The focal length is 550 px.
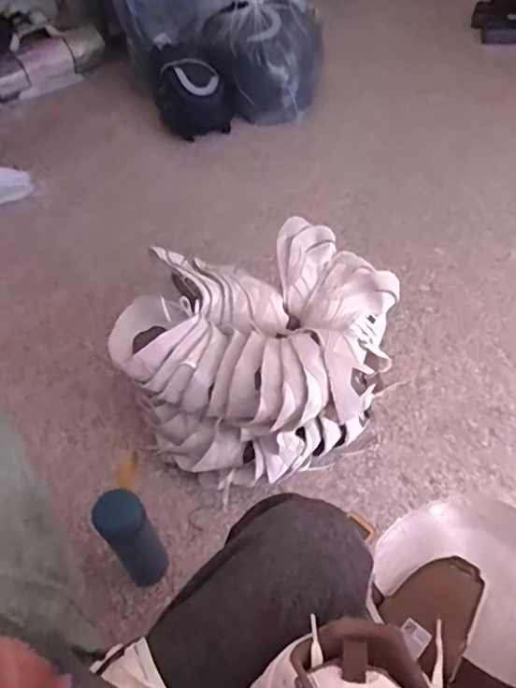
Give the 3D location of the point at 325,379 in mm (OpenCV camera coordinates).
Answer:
(94, 49, 767)

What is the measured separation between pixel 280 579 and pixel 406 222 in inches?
40.88

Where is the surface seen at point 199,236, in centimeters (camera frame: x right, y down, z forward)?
(-13.4, -24.5, 126.9)

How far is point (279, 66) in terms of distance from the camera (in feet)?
4.970

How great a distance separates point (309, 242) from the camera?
93.1cm

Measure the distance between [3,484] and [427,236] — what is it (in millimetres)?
1035

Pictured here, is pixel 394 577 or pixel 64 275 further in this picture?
pixel 64 275

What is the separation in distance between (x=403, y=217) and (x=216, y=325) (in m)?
0.650

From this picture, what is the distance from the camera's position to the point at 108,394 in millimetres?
998

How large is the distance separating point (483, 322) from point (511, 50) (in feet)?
4.171

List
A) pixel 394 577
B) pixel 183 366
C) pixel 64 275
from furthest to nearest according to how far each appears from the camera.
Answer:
pixel 64 275, pixel 183 366, pixel 394 577

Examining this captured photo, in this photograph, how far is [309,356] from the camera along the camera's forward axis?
2.570 ft

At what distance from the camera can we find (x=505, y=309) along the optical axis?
1.140 m

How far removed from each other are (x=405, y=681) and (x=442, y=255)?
999 millimetres

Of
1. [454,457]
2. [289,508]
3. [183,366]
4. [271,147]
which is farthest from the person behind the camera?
[271,147]

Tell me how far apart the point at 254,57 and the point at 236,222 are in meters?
0.502

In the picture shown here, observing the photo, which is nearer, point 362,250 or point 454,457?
point 454,457

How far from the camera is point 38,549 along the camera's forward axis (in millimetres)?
549

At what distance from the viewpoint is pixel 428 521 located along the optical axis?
522 mm

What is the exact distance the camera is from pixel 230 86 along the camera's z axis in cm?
152.8

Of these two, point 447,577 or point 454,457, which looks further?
point 454,457

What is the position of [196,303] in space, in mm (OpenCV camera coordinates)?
(-97, -64, 873)

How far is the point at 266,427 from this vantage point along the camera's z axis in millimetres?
805
